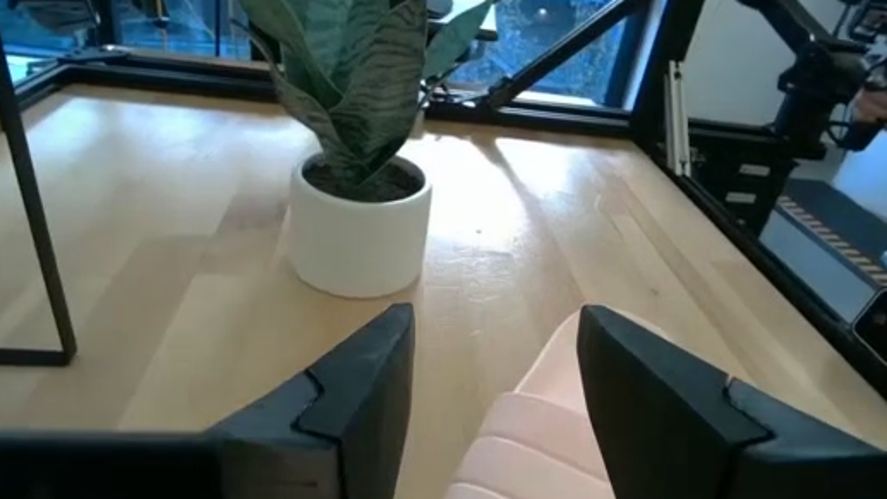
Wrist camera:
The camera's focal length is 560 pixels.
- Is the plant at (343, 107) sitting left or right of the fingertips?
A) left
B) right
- A)
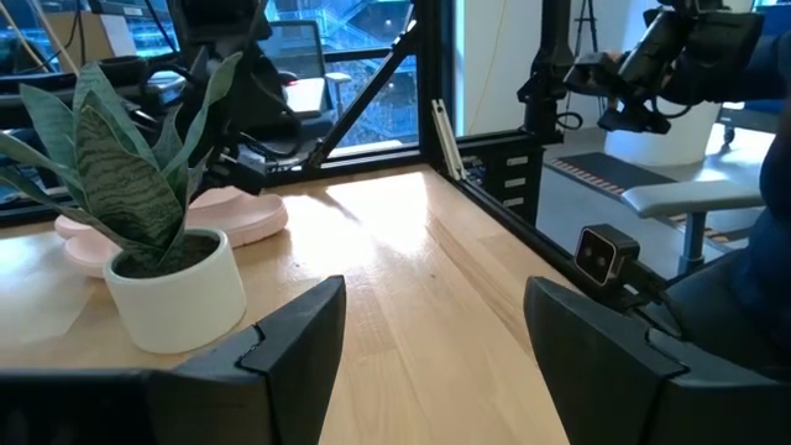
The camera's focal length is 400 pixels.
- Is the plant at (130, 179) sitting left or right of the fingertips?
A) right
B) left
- B)
